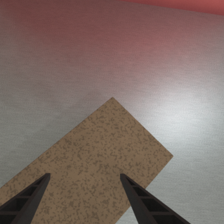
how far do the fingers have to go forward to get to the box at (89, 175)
roughly 8.9 cm
